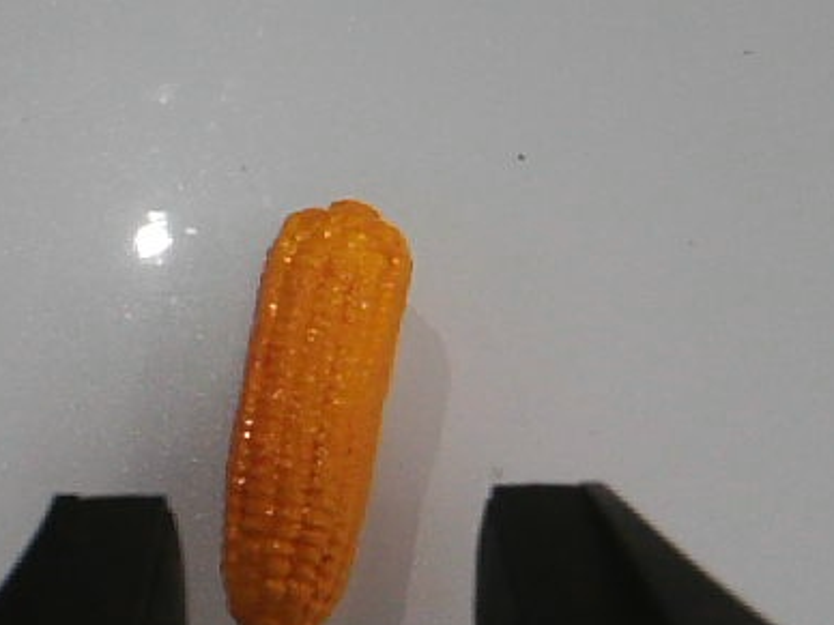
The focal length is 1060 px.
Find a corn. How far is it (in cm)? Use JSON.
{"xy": [336, 280], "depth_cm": 30.9}
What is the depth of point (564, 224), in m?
0.36
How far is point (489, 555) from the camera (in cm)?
10.9
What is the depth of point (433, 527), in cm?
32.1
